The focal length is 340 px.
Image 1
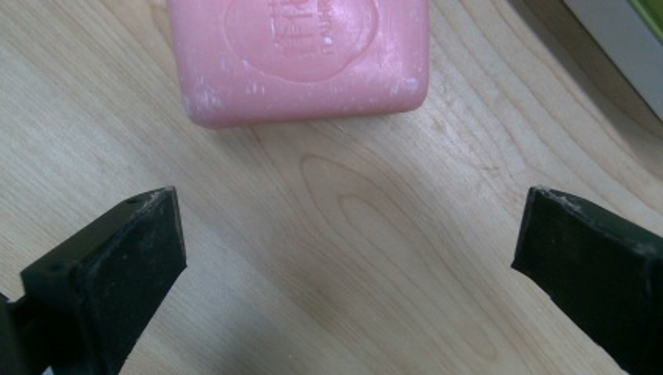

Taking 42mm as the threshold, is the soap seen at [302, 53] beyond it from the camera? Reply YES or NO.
YES.
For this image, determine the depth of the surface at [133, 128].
Around 129mm.
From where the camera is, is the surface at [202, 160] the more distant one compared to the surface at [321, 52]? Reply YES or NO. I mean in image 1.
YES.
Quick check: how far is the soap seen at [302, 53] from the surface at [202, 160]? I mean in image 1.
Around 63mm.
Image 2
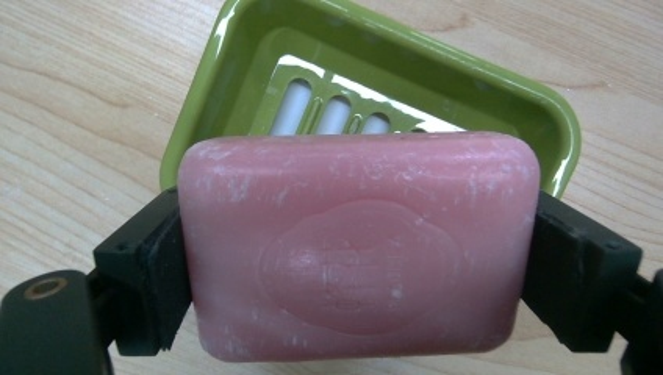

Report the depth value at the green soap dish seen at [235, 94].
Around 127mm.
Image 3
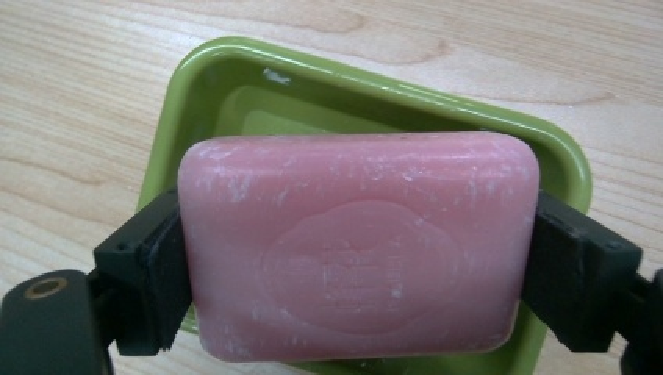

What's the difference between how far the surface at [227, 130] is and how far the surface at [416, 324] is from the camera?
Around 49mm.
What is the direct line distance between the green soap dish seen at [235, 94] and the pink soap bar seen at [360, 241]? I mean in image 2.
Around 86mm.
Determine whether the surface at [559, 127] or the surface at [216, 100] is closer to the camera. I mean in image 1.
The surface at [216, 100].
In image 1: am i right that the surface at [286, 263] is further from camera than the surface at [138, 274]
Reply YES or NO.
YES.
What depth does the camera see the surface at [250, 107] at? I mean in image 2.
Around 136mm.
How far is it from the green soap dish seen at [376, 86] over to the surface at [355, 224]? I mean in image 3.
Around 41mm.
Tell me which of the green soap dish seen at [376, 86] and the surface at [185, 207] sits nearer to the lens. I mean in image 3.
The surface at [185, 207].
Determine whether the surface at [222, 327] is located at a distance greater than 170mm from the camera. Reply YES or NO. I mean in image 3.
NO.
